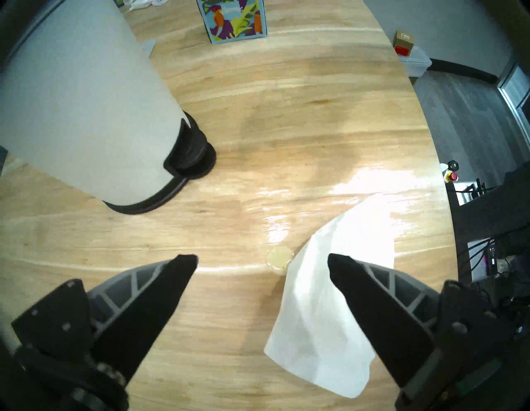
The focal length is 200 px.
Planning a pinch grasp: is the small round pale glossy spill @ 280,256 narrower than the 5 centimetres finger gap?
yep
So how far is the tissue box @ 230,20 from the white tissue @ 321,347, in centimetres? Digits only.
50.6
